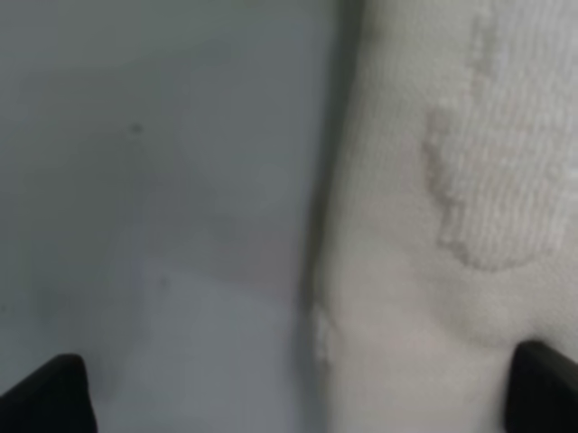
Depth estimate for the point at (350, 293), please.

10.4 cm

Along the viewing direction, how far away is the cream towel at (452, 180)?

9.3 cm

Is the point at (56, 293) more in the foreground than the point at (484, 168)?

nope

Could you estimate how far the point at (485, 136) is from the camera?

9.0 cm

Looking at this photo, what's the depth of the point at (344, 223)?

10.0 cm

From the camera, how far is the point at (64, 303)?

12.1 cm

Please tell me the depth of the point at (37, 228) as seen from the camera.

11.5 cm

